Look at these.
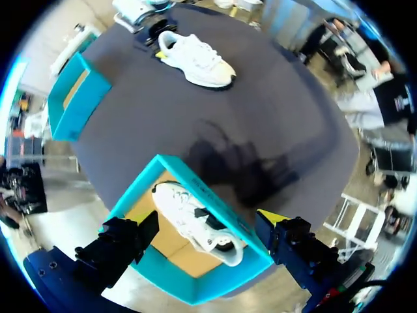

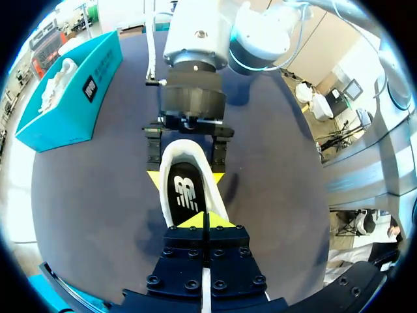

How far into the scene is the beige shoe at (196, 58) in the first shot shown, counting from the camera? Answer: 11.9 inches
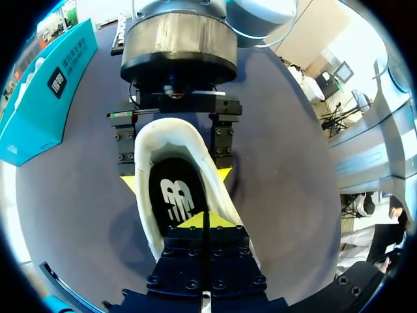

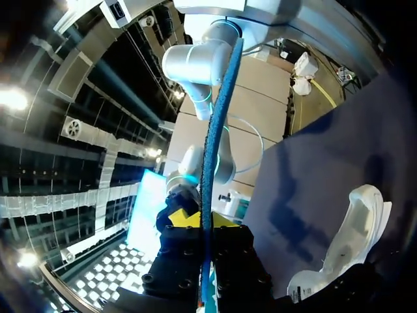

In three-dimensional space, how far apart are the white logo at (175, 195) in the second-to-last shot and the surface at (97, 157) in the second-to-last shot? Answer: 5.7 inches
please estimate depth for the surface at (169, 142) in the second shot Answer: 10.6 inches
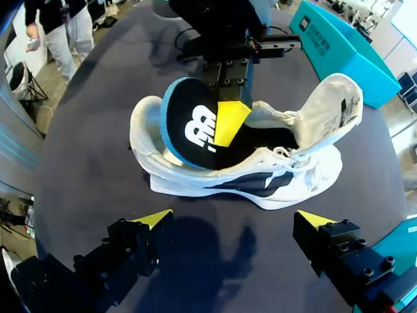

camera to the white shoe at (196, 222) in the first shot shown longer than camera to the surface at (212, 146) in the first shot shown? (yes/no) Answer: No
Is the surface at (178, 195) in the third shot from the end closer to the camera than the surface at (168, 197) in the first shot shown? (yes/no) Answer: Yes
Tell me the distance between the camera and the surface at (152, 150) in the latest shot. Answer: 5.3 inches
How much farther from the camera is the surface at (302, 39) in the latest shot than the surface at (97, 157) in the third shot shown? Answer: 8.3 inches
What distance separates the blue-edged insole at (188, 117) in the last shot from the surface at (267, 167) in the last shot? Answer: 3.0 inches
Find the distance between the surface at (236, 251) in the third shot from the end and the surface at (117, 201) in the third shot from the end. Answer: 6.7 inches
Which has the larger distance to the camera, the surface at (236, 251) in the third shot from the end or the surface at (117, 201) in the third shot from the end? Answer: The surface at (117, 201) in the third shot from the end
